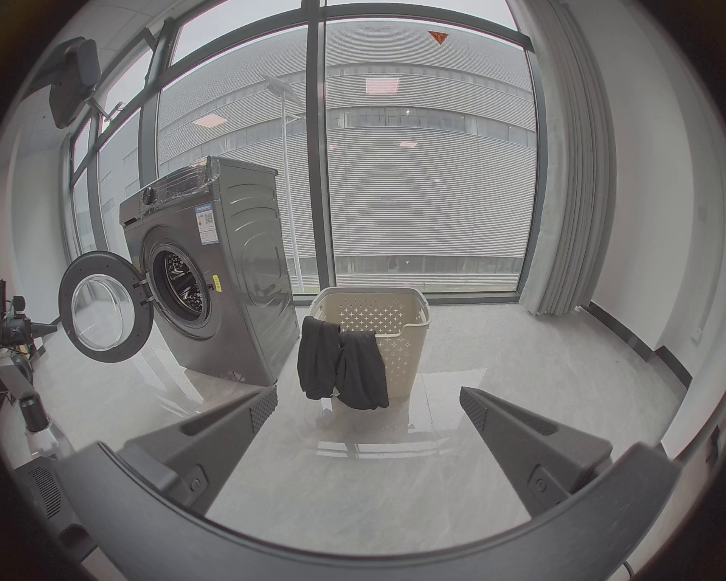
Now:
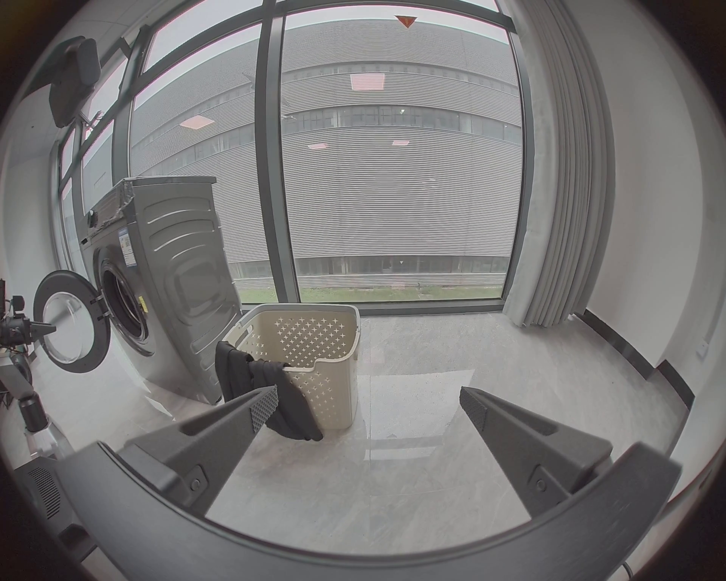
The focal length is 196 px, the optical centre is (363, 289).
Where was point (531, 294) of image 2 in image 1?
[544, 286]
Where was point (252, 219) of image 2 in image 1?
[295, 213]
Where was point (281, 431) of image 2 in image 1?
[352, 402]
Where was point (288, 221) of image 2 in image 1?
[330, 217]
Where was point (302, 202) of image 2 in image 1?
[345, 199]
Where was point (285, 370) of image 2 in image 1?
[375, 336]
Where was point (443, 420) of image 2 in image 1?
[484, 387]
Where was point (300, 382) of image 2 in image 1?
[382, 349]
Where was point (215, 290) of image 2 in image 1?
[276, 276]
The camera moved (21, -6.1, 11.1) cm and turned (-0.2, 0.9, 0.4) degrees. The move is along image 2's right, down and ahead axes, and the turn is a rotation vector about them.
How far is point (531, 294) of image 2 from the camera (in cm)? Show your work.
Same point in image 1: (544, 286)
Lens distortion: too large to triangulate
Depth by eye ≈ 89.0 cm
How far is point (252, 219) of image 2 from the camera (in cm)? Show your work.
Same point in image 1: (295, 213)
Lens distortion: too large to triangulate
Depth by eye ≈ 103.3 cm
